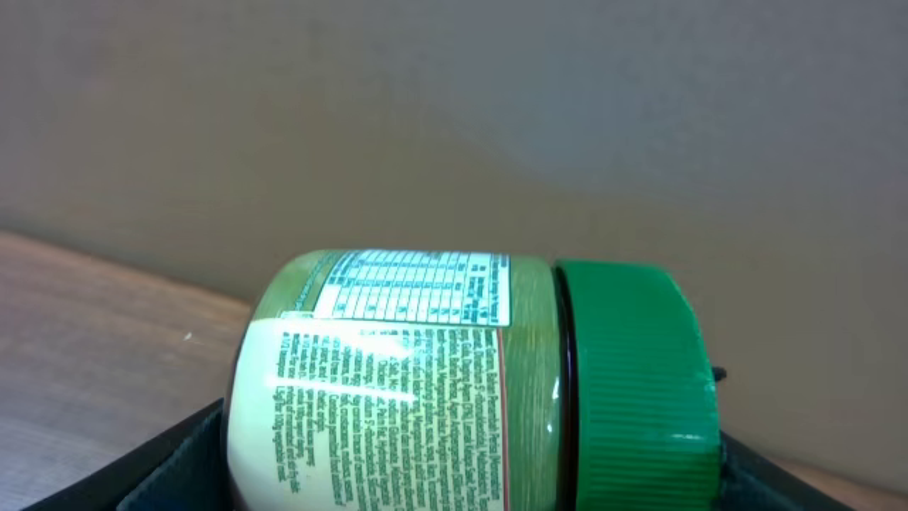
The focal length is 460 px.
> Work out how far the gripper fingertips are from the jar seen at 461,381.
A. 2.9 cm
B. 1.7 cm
A.
